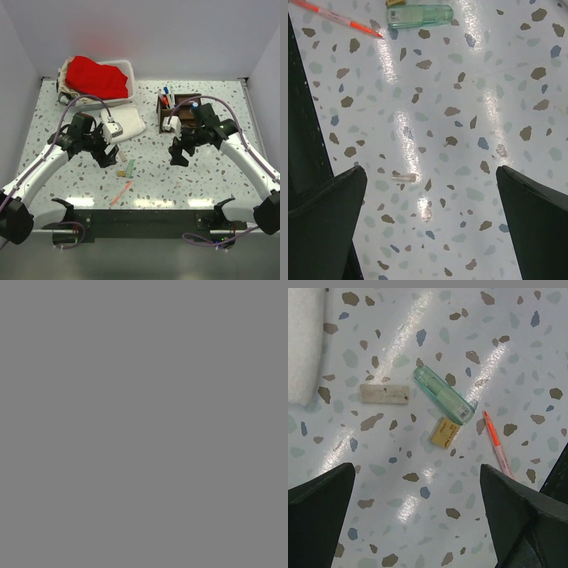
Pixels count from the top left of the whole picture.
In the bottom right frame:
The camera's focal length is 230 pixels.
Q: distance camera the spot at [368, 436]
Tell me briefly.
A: The spot at [368, 436] sits 10.5 inches from the camera.
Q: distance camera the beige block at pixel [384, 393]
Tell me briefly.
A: The beige block at pixel [384, 393] sits 10.0 inches from the camera.
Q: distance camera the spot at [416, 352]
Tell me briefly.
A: The spot at [416, 352] sits 10.5 inches from the camera.
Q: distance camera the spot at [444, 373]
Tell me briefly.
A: The spot at [444, 373] sits 10.8 inches from the camera.
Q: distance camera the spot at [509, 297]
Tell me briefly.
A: The spot at [509, 297] sits 10.9 inches from the camera.
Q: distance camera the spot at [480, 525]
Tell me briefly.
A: The spot at [480, 525] sits 11.5 inches from the camera.
